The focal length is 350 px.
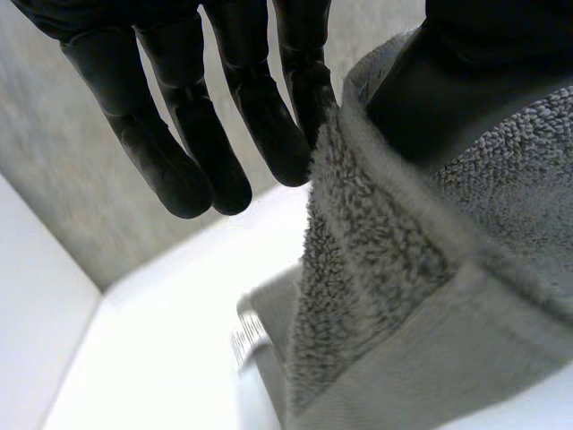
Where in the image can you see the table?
(162, 340)

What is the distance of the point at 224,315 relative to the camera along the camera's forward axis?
0.378 metres
